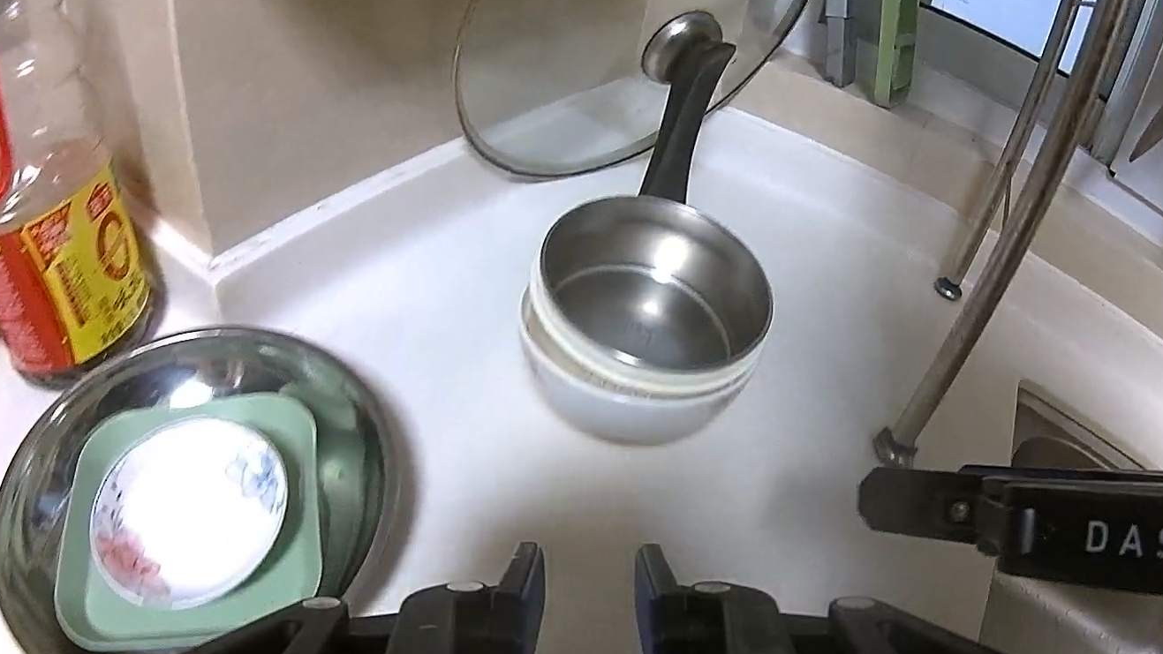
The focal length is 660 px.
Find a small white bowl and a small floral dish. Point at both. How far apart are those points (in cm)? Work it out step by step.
Small white bowl: pixel (598, 406), depth ≈ 30.2 cm
Small floral dish: pixel (191, 509), depth ≈ 27.6 cm
Offset across the image ≈ 20.6 cm
Depth offset = 30.2 − 27.6 = 2.6 cm
Distance = √(offset across the image² + depth offset²) = √(20.6² + 2.6²) = 20.8 cm
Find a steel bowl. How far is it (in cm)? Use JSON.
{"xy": [185, 370], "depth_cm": 31.0}
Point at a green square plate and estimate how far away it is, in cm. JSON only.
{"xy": [97, 620], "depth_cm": 22.5}
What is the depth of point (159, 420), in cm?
29.9
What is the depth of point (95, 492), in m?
0.266
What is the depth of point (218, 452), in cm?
29.3
